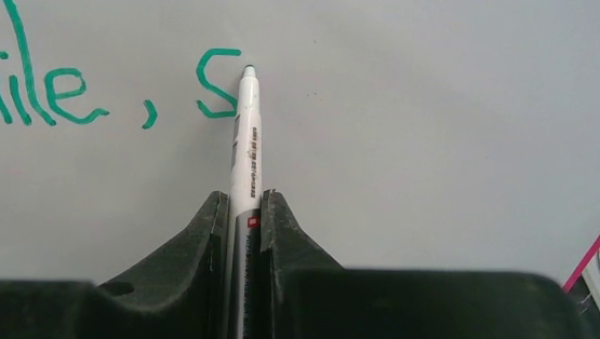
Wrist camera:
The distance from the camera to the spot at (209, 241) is 10 centimetres.
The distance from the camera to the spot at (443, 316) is 3 centimetres.
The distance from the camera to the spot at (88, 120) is 19 centimetres.
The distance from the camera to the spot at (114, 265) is 25 centimetres.
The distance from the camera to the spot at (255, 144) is 16 centimetres.
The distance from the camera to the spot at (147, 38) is 17 centimetres.
